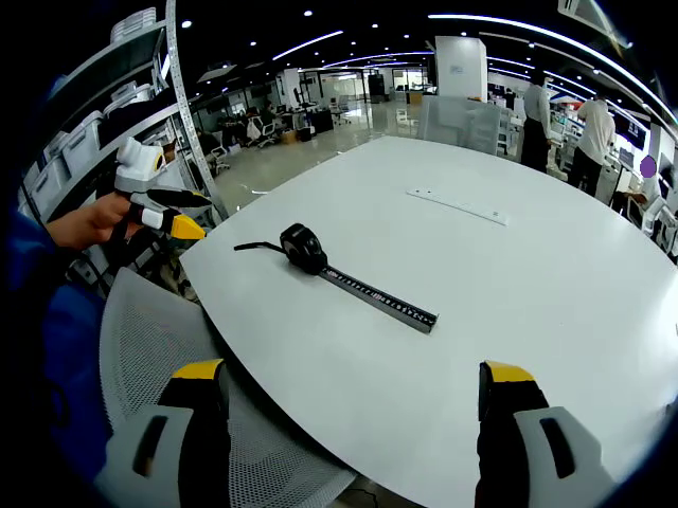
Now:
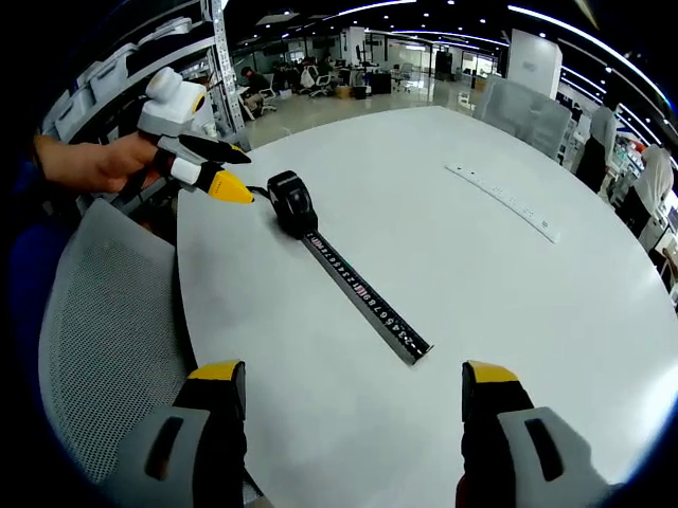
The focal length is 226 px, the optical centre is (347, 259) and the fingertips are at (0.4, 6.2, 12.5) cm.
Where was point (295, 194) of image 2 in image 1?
[310, 241]
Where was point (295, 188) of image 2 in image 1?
[310, 237]
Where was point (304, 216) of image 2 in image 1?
[318, 256]
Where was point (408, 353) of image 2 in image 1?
[422, 326]
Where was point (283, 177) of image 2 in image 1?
[294, 229]
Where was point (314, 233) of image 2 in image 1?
[327, 267]
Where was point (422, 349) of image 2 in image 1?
[432, 320]
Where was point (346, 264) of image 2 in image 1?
[360, 282]
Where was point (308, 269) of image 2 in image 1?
[332, 293]
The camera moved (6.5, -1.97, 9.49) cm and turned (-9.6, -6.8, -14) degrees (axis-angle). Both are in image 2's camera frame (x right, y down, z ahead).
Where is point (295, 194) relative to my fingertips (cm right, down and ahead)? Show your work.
Same point in image 1: (310, 241)
Lens distortion: small
Corrected for the turn = (310, 241) rotated by (9.6, 6.8, 14) degrees = (346, 197)
Disparity in x = 346 - 295 = 51 px
Pixels from centre = 346 - 347 = -1 px
Depth = (focal length * move right - pixels from centre * move ahead) / disparity = (226 * 6.5 - (-1) * 9.49) / 51 = (1469 - (-9.49)) / 51 = 1478.49 / 51 = 29.0 cm
Right of the camera: about -7.1 cm
Down from the camera: about -8.9 cm
From the fingertips = (right, down, depth) - fingertips = (-7.1, -8.9, 29.0) - (0.4, 6.2, 12.5) = (-7.5, -15.1, 16.5) cm
Would closing now pinch that exact spot? no
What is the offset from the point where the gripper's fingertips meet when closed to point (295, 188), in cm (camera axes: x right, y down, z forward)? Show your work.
Same point in image 1: (310, 237)
Lens distortion: small
Corrected for the turn = (310, 237) rotated by (9.6, 6.8, 14) degrees = (347, 193)
Disparity in x = 347 - 295 = 52 px
Pixels from centre = 347 - 347 = 0 px
Depth = (focal length * move right - pixels from centre * move ahead) / disparity = (226 * 6.5 - 0 * 9.49) / 52 = (1469 - 0) / 52 = 1469 / 52 = 28.2 cm
Right of the camera: about -6.9 cm
Down from the camera: about -9.4 cm
From the fingertips = (right, down, depth) - fingertips = (-6.9, -9.4, 28.2) - (0.4, 6.2, 12.5) = (-7.3, -15.6, 15.7) cm
Would closing now pinch that exact spot? no
